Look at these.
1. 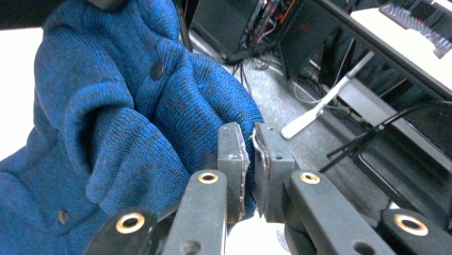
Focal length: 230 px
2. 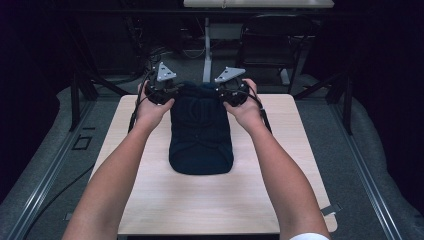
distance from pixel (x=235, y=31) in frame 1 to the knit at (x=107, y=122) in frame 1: 154 cm
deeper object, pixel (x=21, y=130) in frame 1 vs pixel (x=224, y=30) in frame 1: pixel (x=224, y=30) in frame 1
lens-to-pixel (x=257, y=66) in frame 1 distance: 186 cm
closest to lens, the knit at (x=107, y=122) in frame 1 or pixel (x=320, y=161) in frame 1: the knit at (x=107, y=122) in frame 1
